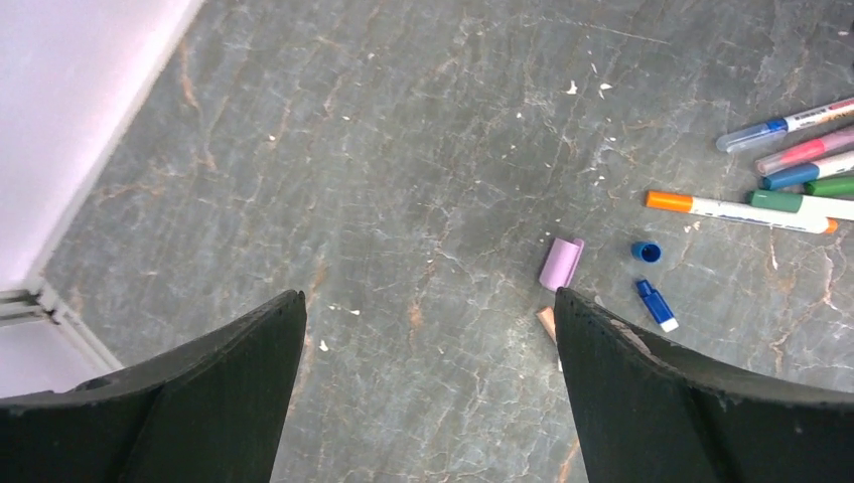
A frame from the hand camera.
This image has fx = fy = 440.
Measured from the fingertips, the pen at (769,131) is 12.0 inches away.
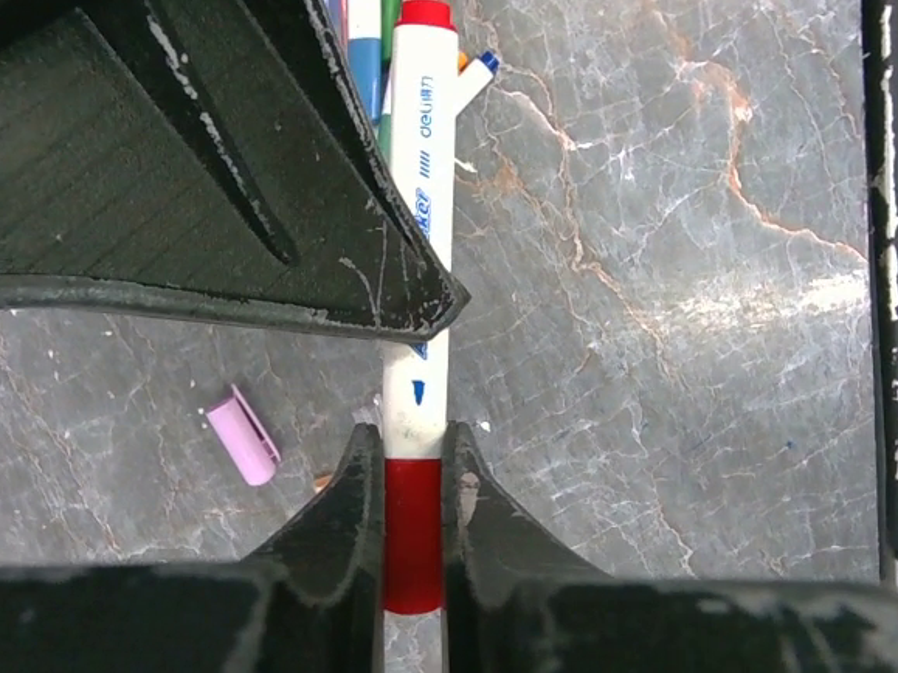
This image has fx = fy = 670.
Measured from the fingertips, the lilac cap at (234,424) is 6.4 inches away.
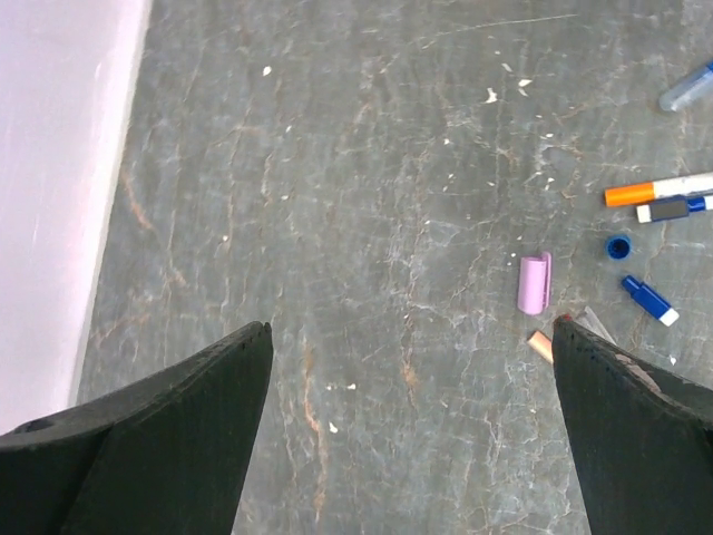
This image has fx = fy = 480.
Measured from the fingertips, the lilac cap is 8.2 inches away.
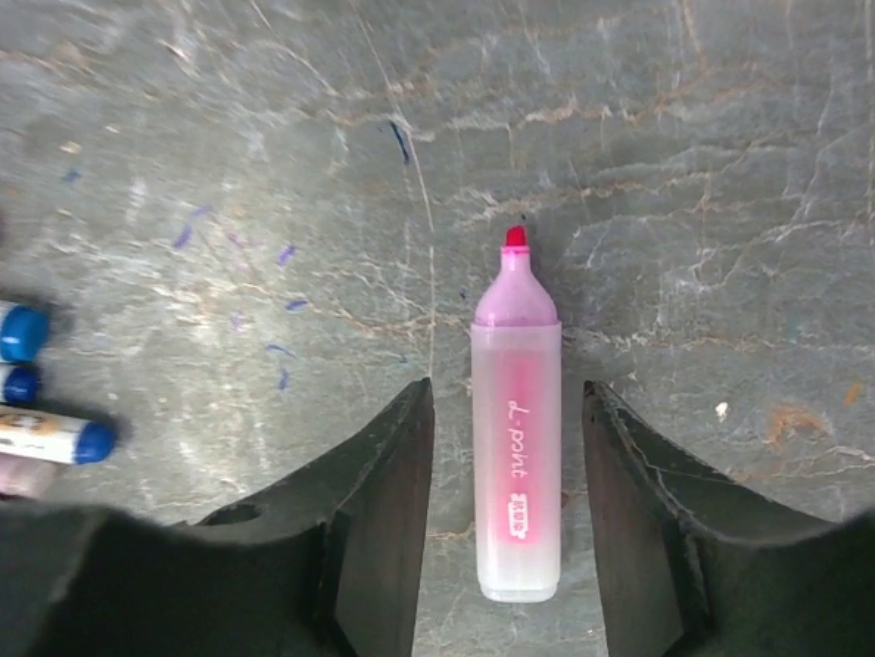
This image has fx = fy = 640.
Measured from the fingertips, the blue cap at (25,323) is 4.9 inches away.
